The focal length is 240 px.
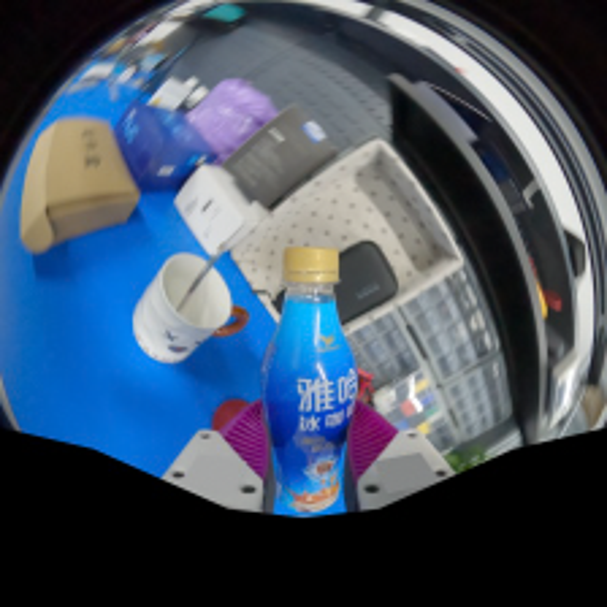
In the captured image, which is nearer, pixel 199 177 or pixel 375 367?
pixel 199 177

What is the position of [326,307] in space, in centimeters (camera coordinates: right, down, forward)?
(1.0, 0.2, 10.7)

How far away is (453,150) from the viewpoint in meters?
0.253

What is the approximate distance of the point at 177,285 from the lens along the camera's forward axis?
0.228m

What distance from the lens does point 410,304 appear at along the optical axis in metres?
0.465

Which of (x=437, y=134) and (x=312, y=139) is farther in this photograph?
(x=312, y=139)

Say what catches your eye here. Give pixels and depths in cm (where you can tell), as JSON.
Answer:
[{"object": "blue table", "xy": [82, 326]}, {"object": "blue bottle", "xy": [312, 388], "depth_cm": 9.8}, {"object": "cardboard box", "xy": [74, 174]}, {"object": "white paper cup", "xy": [182, 304], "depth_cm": 22.4}]

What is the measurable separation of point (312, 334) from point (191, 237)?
14.16 inches

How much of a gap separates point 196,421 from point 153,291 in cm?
15.0

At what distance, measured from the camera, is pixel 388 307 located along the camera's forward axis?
0.388m

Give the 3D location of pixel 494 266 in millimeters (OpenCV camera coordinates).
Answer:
(431, -80, 401)

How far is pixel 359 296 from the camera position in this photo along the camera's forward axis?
39.1 cm

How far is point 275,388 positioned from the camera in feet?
0.340

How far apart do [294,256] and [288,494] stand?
0.150 meters

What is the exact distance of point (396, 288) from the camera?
0.377m

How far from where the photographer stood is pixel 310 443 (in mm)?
104

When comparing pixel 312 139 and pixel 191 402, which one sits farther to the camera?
pixel 312 139
